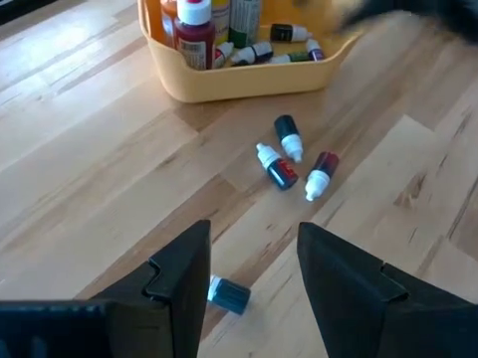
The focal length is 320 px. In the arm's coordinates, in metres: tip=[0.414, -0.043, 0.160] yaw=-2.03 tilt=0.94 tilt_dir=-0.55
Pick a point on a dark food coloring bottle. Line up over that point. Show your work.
Dark food coloring bottle: pixel (324, 168)
Where the gripper would land: (218, 320)
Gap right in the image ≈ 0.090 m
Gap up in the image ≈ 0.125 m
Image right, in the arm's axes = (cos(yaw), sin(yaw)) = (cos(-2.03), sin(-2.03)) = (-0.443, -0.896)
Image up, in the arm's axes = (-sin(yaw), cos(yaw)) = (0.896, -0.443)
Move = gap right × image right + gap up × image up = 0.090 × (-0.443, -0.896) + 0.125 × (0.896, -0.443) = (0.072, -0.136) m
Goal = tip + move = (0.414, -0.043) + (0.072, -0.136) = (0.486, -0.179) m
Length of the move = √(0.072² + (-0.136)²) = 0.154 m
Lined up to begin with (within 0.02 m)? 0.154 ≥ 0.02, so no
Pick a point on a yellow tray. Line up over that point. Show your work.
Yellow tray: pixel (193, 86)
Where the gripper would land: (218, 320)
Gap right in the image ≈ -0.032 m
Gap up in the image ≈ 0.197 m
Image right, in the arm's axes = (cos(yaw), sin(yaw)) = (cos(-2.03), sin(-2.03)) = (-0.443, -0.896)
Image up, in the arm's axes = (-sin(yaw), cos(yaw)) = (0.896, -0.443)
Move = gap right × image right + gap up × image up = -0.032 × (-0.443, -0.896) + 0.197 × (0.896, -0.443) = (0.191, -0.059) m
Goal = tip + move = (0.414, -0.043) + (0.191, -0.059) = (0.605, -0.102) m
Length of the move = √(0.191² + (-0.059)²) = 0.200 m
Lined up to begin with (within 0.02 m)? 0.200 ≥ 0.02, so no
